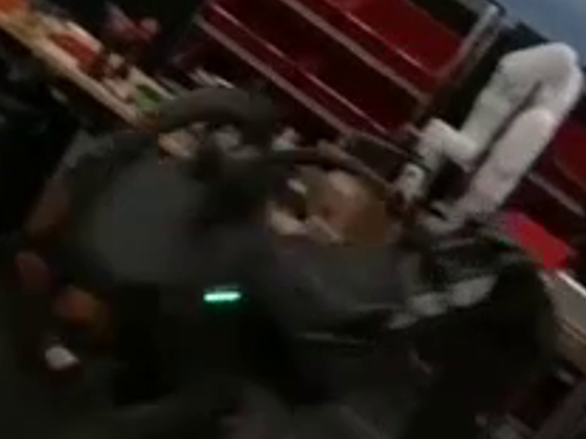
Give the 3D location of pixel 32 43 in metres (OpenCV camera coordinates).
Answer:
(-0.852, -0.565, 3.094)

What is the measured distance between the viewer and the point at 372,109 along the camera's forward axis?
4.378m

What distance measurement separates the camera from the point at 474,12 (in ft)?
14.759

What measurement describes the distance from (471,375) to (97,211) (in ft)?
1.278

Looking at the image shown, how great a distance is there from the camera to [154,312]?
30.8cm

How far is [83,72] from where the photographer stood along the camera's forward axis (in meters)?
3.105

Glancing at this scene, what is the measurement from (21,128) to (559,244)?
1.911 metres

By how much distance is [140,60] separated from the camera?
11.265ft

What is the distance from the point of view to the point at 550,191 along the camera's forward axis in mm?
4021

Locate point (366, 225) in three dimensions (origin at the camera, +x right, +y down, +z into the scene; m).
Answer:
(0.250, 0.025, 3.138)

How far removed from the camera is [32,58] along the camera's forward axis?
310.4 cm

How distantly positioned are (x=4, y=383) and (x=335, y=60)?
419.4cm

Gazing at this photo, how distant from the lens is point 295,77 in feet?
14.486

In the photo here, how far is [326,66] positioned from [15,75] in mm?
1695

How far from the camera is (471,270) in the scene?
0.509 m

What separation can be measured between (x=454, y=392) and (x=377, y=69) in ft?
12.546

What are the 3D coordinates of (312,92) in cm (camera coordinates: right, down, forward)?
(9.3, -58.4, 440.5)
